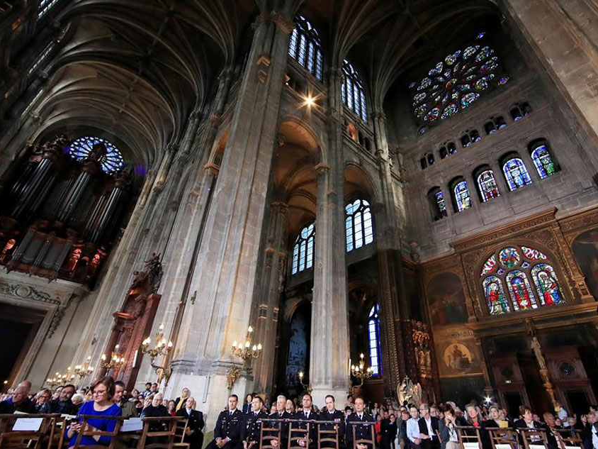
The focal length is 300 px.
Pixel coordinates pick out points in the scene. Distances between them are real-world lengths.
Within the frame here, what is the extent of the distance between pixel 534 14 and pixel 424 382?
11892 millimetres

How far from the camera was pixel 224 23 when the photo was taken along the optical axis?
16.9 m

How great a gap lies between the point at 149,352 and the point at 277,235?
8.96 meters

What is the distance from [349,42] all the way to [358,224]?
11.0 meters

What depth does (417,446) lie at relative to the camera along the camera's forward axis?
4920mm

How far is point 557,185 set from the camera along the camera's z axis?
11873 mm

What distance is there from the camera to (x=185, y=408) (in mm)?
5404

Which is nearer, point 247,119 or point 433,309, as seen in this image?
point 247,119

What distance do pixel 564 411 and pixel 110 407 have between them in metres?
10.5

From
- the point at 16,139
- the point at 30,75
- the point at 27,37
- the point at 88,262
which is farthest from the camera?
the point at 88,262

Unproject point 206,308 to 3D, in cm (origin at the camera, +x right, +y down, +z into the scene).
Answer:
(-221, 201, 733)

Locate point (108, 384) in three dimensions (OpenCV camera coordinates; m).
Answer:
(-1.88, 1.59, 3.06)

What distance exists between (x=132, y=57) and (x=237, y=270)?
63.1 ft

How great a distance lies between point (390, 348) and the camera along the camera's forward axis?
1173 centimetres

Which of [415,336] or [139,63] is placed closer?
[415,336]

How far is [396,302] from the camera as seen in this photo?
1251cm

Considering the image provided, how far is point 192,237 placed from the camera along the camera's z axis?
11.4 meters

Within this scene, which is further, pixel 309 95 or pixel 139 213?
pixel 139 213

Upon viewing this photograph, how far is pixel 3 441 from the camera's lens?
10.4ft

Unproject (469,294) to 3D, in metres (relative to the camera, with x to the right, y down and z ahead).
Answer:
(7.31, 3.01, 12.56)

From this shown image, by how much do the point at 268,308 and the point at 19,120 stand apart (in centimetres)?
1358

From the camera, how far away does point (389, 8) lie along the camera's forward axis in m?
18.5

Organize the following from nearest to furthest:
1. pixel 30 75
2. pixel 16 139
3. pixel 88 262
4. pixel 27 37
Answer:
pixel 27 37, pixel 30 75, pixel 16 139, pixel 88 262
